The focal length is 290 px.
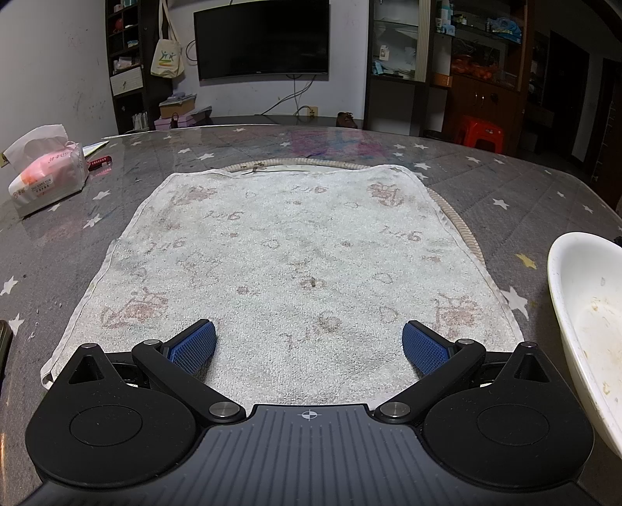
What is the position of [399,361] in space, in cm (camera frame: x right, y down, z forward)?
(4.7, 5.6, 14.0)

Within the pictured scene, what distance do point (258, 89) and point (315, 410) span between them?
2.408 m

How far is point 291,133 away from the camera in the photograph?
0.450m

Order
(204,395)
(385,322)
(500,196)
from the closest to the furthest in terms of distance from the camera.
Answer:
(204,395)
(385,322)
(500,196)

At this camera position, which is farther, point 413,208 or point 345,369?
point 413,208

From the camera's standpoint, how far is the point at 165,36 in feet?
5.432

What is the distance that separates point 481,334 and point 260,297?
0.451ft

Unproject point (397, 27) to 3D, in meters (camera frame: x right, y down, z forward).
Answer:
(0.576, -1.477, 1.392)

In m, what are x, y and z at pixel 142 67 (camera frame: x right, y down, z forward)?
(-1.293, -1.454, 1.614)

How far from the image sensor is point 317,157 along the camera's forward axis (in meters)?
0.358

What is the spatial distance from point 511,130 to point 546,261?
2.454m

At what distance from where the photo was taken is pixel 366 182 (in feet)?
1.001

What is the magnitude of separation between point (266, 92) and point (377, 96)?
2.854 ft

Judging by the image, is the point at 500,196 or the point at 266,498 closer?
the point at 266,498

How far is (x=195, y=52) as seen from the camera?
5.894 ft

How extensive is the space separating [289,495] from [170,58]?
2.601 meters

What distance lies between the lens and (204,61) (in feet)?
6.039

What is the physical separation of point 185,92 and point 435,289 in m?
2.611

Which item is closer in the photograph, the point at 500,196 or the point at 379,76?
the point at 500,196

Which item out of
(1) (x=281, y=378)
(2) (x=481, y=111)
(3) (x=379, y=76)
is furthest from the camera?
(2) (x=481, y=111)

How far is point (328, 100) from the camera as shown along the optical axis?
2.011 m

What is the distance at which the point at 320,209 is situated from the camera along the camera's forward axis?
259 mm

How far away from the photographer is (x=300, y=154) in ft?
1.215
